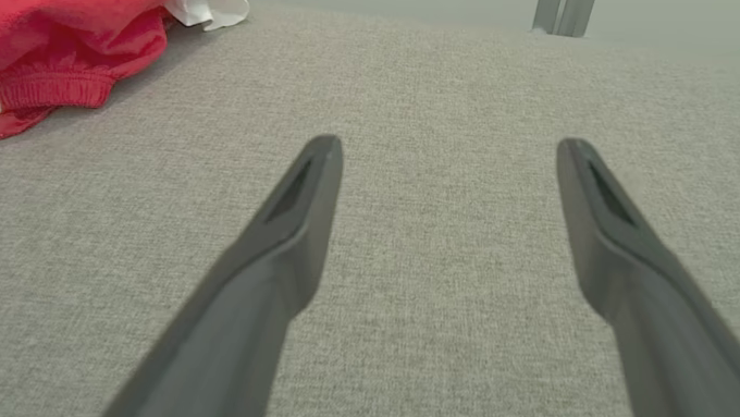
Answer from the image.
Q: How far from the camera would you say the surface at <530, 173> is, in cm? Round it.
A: 27
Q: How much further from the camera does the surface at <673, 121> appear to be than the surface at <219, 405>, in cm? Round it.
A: 25
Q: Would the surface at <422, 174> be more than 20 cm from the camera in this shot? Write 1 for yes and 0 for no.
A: 1
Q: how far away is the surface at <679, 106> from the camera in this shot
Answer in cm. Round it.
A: 33
